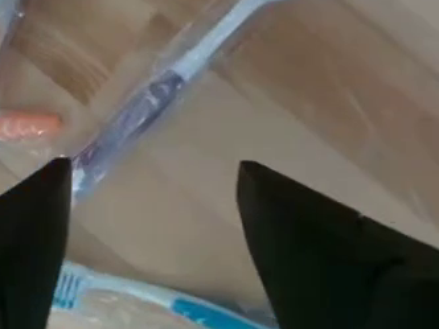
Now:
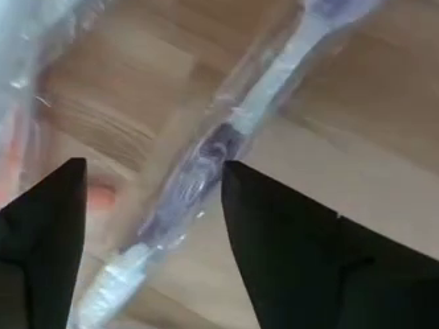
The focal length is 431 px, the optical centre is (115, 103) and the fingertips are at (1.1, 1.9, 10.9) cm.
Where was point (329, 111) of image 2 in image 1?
[251, 71]
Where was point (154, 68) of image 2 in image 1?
[119, 12]
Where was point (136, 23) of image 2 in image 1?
out of view
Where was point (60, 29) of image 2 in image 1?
out of view
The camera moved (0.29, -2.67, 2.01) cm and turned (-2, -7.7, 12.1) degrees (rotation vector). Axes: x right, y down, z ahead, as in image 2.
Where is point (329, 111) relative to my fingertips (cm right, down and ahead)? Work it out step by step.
In image 1: (251, 71)
Lens distortion: small
With the camera's turn undone = (251, 71) rotated by (2, 7.7, -12.1) degrees = (306, 18)
Parallax in y = 18 - 111 = -93 px
Pixels from centre = 18 - 103 = -85 px
Depth = (focal length × move down - pixels from centre × move ahead) / parallax = (431 × (-2.67) - (-85) × 2.01) / (-93) = (-1150.77 - (-170.85)) / (-93) = -979.92 / (-93) = 10.5 cm
Right of the camera = (x - centre x) × depth / focal length = (329 - 115) × 10.5 / 431 = 5.2 cm
Down from the camera = (y - centre y) × depth / focal length = (111 - 103) × 10.5 / 431 = 0.2 cm
From the fingertips = (right, down, depth) - fingertips = (5.2, 0.2, 10.5) - (1.1, 1.9, 10.9) = (4.1, -1.7, -0.4) cm
If I closed now, would that point be between the fingertips? maybe
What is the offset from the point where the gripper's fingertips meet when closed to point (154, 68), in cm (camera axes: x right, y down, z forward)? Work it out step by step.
In image 1: (119, 12)
Lens distortion: small
With the camera's turn undone = (119, 12) rotated by (2, 7.7, -12.1) degrees = (156, -9)
Parallax in y = -9 - 68 = -77 px
Pixels from centre = -9 - 103 = -112 px
Depth = (focal length × move down - pixels from centre × move ahead) / parallax = (431 × (-2.67) - (-112) × 2.01) / (-77) = (-1150.77 - (-225.12)) / (-77) = -925.65 / (-77) = 12.0 cm
Right of the camera = (x - centre x) × depth / focal length = (154 - 115) × 12.0 / 431 = 1.1 cm
Down from the camera = (y - centre y) × depth / focal length = (68 - 103) × 12.0 / 431 = -1.0 cm
From the fingertips = (right, down, depth) - fingertips = (1.1, -1.0, 12.0) - (1.1, 1.9, 10.9) = (0.0, -2.9, 1.1) cm
If I closed now, would that point be between the fingertips? no
